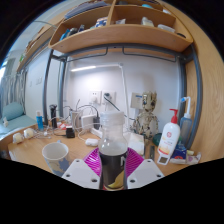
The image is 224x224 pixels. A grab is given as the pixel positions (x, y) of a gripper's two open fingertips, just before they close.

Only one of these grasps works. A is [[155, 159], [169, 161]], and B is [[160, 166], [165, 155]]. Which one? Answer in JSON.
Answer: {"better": "A", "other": "blocked"}

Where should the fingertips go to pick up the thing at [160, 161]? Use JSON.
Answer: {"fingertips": [[153, 157], [172, 163]]}

